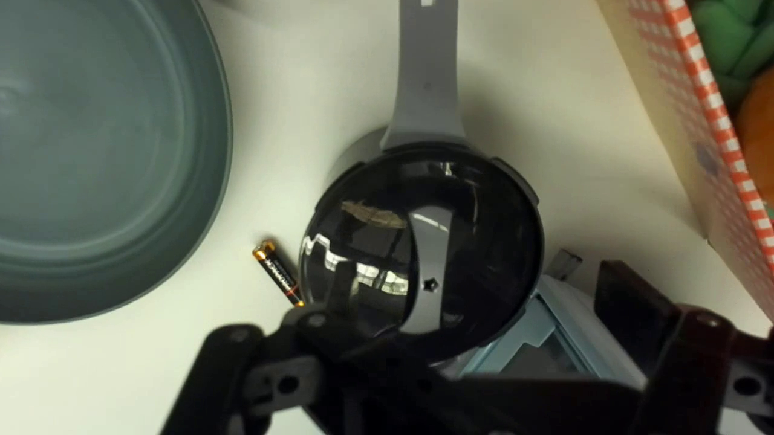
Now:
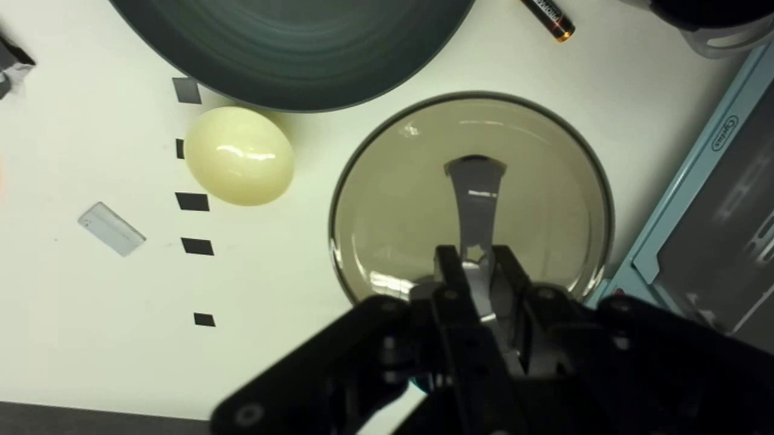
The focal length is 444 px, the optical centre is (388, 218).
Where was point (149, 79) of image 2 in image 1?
out of view
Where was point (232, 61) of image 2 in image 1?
out of view
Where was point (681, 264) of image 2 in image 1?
out of view
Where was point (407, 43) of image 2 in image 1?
[115, 269]
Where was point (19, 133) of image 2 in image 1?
out of view
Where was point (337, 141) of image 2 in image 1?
[25, 337]
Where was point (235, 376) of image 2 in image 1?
out of view
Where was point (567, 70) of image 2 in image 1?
hidden
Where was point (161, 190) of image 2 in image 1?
out of view
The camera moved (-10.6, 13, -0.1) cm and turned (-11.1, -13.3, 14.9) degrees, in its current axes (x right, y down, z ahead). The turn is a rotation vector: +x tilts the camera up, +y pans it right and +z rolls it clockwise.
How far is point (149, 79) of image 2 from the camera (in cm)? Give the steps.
Match in image 1: out of view, so can't triangulate
Estimated depth ~ 33.4 cm
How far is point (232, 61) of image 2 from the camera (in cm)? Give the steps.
Match in image 1: out of view, so can't triangulate
Estimated depth ~ 30.8 cm
